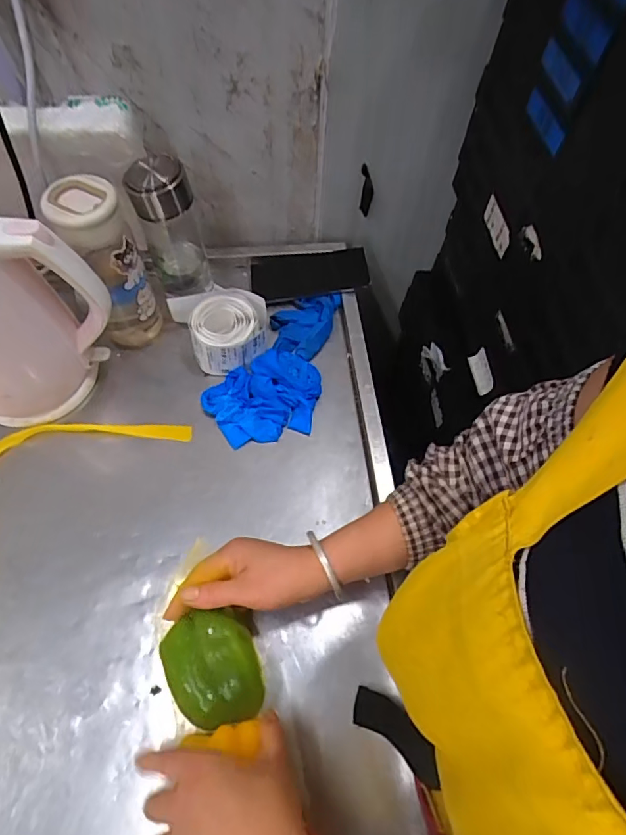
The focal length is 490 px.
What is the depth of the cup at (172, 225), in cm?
56.2
